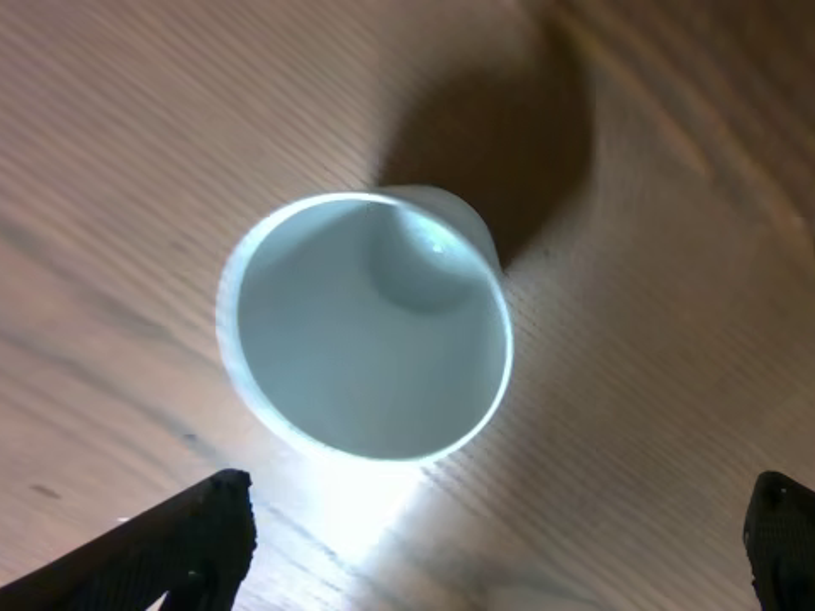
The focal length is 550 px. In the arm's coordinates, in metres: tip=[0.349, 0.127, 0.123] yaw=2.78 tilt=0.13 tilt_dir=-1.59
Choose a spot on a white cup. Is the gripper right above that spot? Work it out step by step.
White cup: at (364, 330)
Where the gripper would land: (497, 363)
Error right in the picture ≈ -0.051 m
Error up in the picture ≈ -0.012 m, after correcting for the viewing angle (in raw pixels, the point is above the landing spot)
Picture right, in the arm's axes = (cos(yaw), sin(yaw)) = (cos(2.78), sin(2.78)) = (-0.935, 0.354)
Picture up, in the arm's axes = (-sin(yaw), cos(yaw)) = (-0.354, -0.935)
Move = error right × picture right + error up × picture up = -0.051 × (-0.935, 0.354) + (-0.012) × (-0.354, -0.935) = (0.052, -0.007) m
New position = tip + move = (0.349, 0.127) + (0.052, -0.007) = (0.401, 0.120) m
Length of the move = √(0.052² + (-0.007)²) = 0.052 m
Lined up (within 0.02 m)? 0.052 ≥ 0.02, so no
